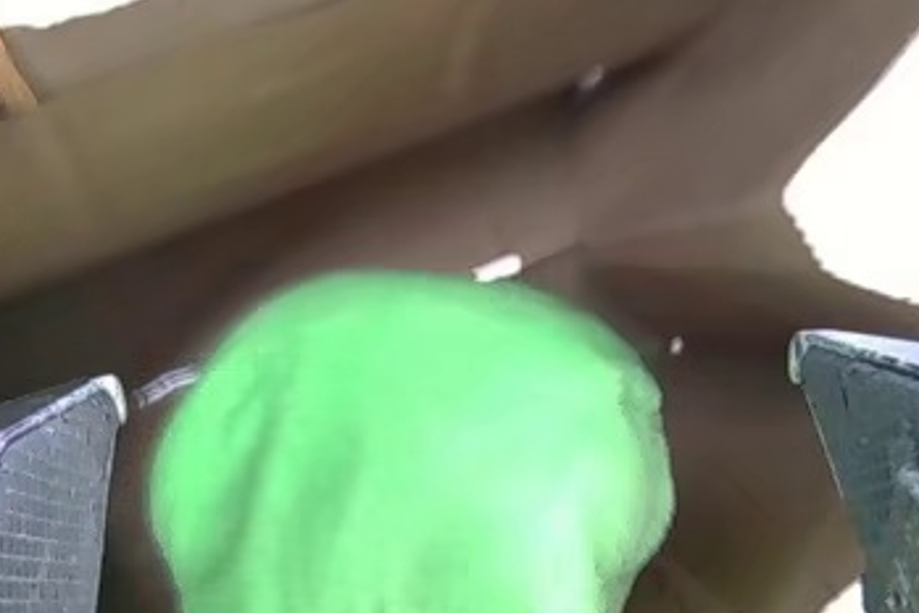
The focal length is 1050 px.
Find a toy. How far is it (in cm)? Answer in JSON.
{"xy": [412, 516], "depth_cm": 15.0}
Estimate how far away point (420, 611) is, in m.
0.144
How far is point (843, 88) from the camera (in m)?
0.172
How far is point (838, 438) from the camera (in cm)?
9.6
